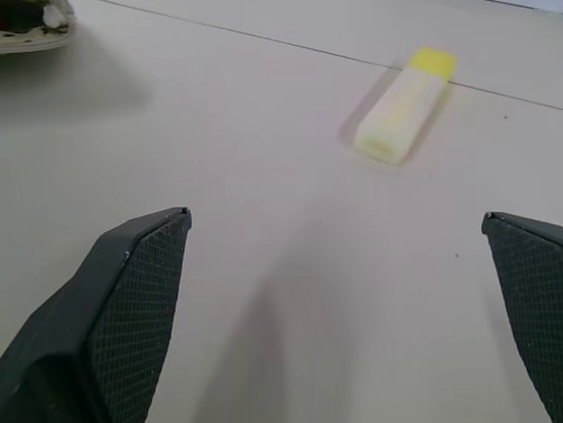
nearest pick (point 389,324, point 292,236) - Point 389,324.
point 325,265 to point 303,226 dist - 1.8 cm.
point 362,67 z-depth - 26.6 cm.
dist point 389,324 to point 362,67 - 18.4 cm.
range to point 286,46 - 28.4 cm.
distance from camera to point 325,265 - 14.2 cm.
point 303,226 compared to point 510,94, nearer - Point 303,226.
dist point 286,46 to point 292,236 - 17.7 cm.
